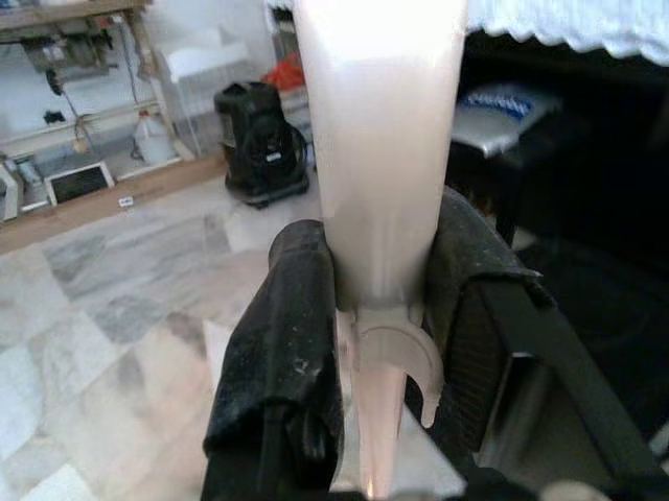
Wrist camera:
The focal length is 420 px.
| further back: the point at [523, 186] or the point at [55, 395] | The point at [55, 395] |
| further back: the point at [293, 458] or the point at [623, 49] | The point at [623, 49] |
| further back: the point at [613, 479] or the point at [148, 434] | The point at [148, 434] |
| the point at [292, 426] depth estimate | 7.5 centimeters |
| the point at [148, 434] → the point at [55, 395] length | 29.4 centimeters |
| point-to-point distance the point at [292, 426]–the point at [523, 186] | 86.6 centimeters |
